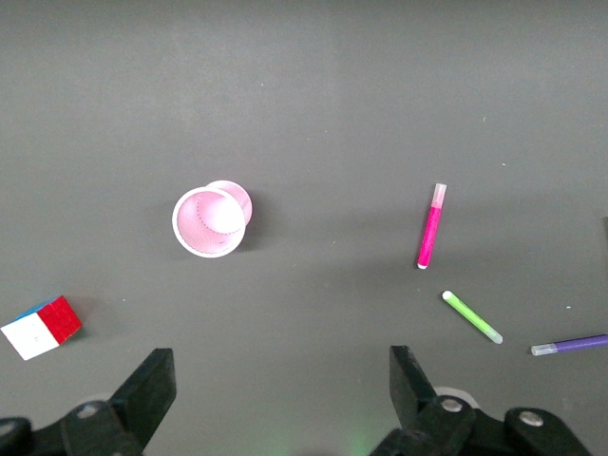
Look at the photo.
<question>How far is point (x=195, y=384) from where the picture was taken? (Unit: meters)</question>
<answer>The camera is 0.627 metres from point (x=195, y=384).</answer>
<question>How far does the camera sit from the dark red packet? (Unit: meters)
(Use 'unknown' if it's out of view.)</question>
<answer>unknown</answer>
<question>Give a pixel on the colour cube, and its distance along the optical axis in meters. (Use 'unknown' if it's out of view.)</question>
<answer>(x=41, y=326), 0.529 metres</answer>
